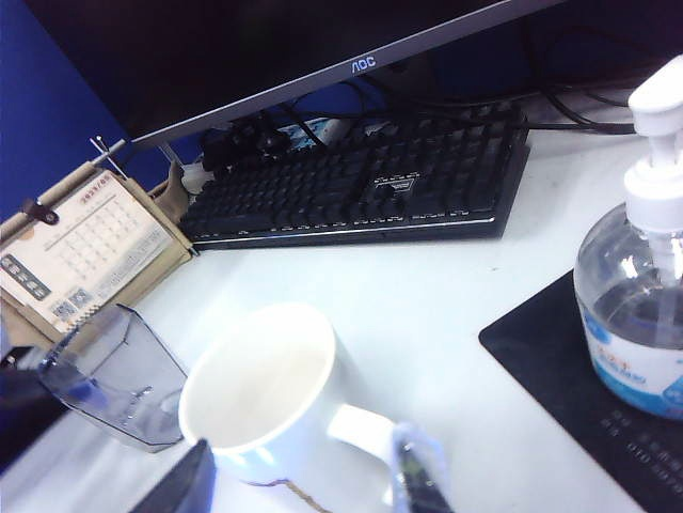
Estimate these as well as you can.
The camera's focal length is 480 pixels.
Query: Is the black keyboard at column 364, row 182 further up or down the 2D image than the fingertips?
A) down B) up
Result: B
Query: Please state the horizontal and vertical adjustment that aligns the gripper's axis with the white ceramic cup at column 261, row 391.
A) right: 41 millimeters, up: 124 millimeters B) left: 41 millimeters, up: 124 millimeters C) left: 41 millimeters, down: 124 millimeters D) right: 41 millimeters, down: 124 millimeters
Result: C
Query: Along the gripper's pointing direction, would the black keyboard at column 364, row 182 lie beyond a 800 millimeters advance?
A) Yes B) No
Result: B
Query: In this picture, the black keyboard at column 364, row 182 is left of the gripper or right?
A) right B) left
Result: A
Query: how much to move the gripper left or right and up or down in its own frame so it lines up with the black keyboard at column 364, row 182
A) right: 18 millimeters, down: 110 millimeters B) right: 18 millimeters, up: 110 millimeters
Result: A
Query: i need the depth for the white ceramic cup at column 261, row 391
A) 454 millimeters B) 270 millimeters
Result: B
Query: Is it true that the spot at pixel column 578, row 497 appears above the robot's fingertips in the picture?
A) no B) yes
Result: A
